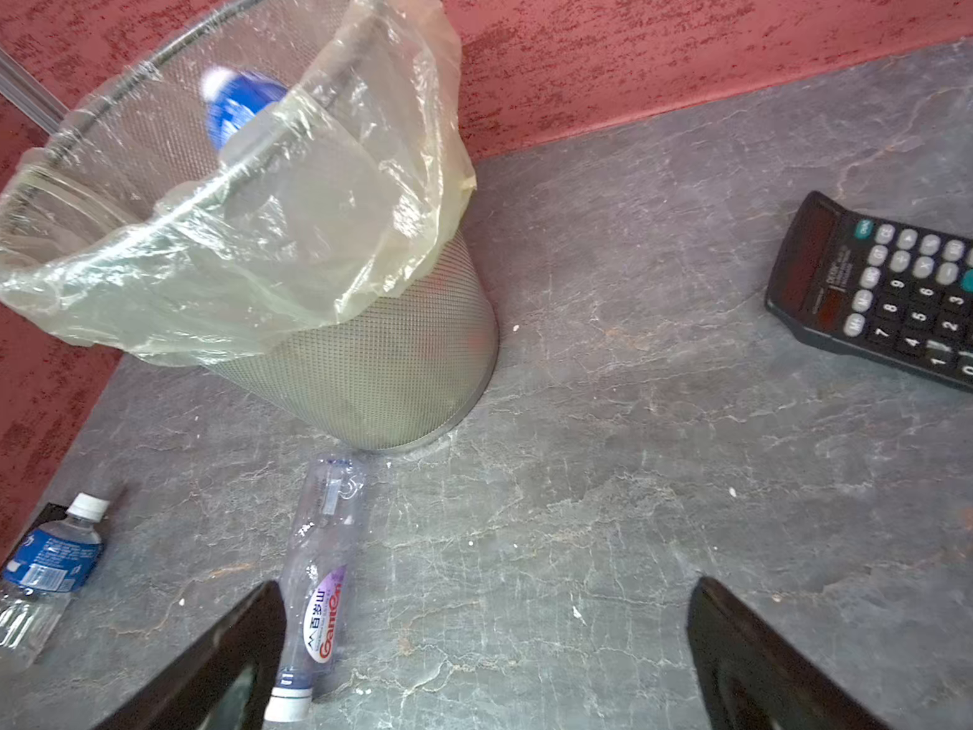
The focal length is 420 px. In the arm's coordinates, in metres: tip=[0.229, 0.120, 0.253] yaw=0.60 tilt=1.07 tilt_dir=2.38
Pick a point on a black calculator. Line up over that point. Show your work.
Black calculator: pixel (888, 292)
Spot straight below the gripper: (606, 639)
Gap right in the image ~ 0.238 m
Gap up in the image ~ 0.204 m
Image right, in the arm's axes = (cos(yaw), sin(yaw)) = (cos(0.60), sin(0.60)) = (0.825, 0.565)
Image up, in the arm's axes = (-sin(yaw), cos(yaw)) = (-0.565, 0.825)
Move = gap right * image right + gap up * image up = 0.238 * (0.825, 0.565) + 0.204 * (-0.565, 0.825) = (0.081, 0.303) m
Target = tip + move = (0.229, 0.120) + (0.081, 0.303) = (0.310, 0.423) m
Length of the move = sqrt(0.081**2 + 0.303**2) = 0.314 m
Already lined up (within 0.02 m)? 0.314 >= 0.02, so no
